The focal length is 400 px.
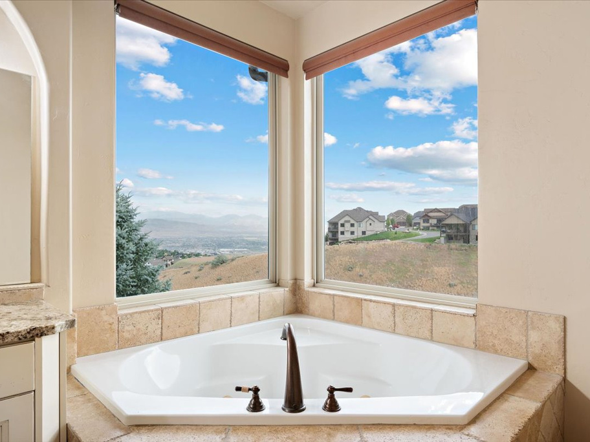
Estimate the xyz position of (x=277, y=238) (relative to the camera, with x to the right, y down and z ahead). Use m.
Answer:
(-0.13, 0.13, 2.80)

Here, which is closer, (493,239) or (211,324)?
(493,239)

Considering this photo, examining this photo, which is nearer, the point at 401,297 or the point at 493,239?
the point at 493,239

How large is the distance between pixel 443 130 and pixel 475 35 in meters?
0.49

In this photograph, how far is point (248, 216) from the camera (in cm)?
267

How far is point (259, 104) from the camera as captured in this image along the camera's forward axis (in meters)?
2.71

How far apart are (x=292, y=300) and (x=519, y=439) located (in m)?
1.65

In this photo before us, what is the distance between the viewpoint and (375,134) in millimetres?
2483

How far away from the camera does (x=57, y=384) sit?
3.95 feet

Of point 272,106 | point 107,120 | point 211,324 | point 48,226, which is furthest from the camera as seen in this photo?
point 272,106

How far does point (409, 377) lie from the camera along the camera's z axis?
6.46ft

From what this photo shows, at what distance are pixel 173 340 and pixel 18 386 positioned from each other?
96 cm

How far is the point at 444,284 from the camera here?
2.16 m

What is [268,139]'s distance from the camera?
2773mm

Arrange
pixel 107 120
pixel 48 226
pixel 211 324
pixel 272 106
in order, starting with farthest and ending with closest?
1. pixel 272 106
2. pixel 211 324
3. pixel 107 120
4. pixel 48 226

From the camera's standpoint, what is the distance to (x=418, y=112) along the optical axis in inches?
90.2

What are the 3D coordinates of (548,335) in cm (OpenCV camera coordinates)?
(108, 49, 171)

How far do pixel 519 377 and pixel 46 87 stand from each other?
2.28m

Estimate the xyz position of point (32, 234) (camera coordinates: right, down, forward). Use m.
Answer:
(-1.06, 0.05, 1.59)

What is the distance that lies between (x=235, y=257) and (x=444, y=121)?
1.50 metres

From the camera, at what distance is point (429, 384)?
1.85 metres

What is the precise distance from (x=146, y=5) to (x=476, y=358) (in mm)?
2342

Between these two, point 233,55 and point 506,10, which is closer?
point 506,10
